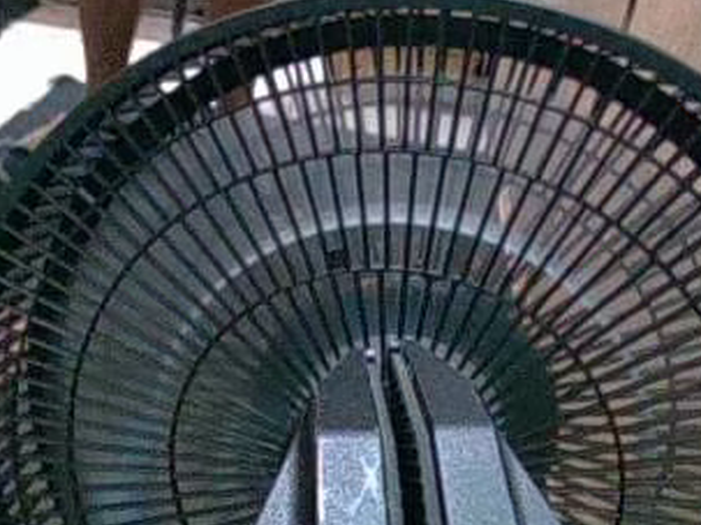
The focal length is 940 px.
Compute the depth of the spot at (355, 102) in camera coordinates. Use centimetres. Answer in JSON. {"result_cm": 31.8}
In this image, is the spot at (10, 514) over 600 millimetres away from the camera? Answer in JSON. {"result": false}
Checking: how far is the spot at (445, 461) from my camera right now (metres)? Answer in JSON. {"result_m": 0.085}
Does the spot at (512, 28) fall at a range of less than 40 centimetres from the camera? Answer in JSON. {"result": true}
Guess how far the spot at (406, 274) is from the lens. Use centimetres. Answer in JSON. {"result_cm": 33.3}
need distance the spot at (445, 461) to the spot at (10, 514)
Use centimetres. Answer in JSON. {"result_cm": 29.1}
